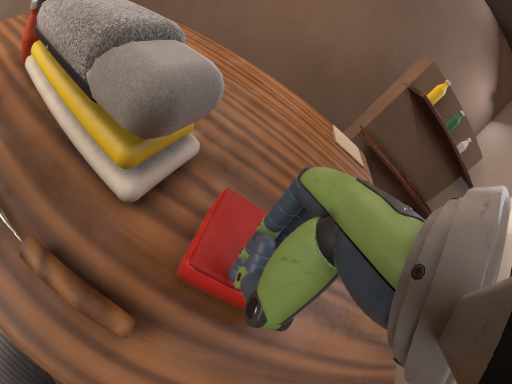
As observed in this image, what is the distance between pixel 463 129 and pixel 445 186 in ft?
1.69

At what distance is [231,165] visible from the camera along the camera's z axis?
1.152 feet

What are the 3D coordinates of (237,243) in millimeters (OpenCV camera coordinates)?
(-19, 52, 208)

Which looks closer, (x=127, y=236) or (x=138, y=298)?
(x=138, y=298)

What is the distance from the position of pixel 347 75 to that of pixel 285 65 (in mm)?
459

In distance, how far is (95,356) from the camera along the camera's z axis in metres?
0.11

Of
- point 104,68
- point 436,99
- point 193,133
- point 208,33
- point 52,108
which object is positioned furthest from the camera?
point 208,33

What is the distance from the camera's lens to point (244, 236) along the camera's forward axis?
0.713 feet

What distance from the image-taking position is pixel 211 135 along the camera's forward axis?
367 mm

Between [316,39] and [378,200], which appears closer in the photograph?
[378,200]

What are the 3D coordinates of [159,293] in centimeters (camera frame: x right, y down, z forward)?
(-9.9, 10.4, 18.2)

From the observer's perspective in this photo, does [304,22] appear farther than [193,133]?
Yes

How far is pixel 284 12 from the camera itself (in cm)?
105.9

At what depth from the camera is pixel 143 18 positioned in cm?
13.8

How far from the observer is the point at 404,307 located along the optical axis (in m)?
0.04

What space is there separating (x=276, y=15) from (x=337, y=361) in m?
1.71

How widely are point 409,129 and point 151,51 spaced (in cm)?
147.8

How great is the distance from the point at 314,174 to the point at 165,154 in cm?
20.0

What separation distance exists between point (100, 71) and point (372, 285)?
220 millimetres

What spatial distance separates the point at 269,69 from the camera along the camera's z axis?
4.517ft

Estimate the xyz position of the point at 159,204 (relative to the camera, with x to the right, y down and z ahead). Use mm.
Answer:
(-119, 15, 240)

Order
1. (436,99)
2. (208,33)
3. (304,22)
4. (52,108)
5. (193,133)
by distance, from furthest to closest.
(208,33) > (304,22) > (436,99) > (193,133) > (52,108)

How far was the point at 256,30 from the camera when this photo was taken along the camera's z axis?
1191 millimetres
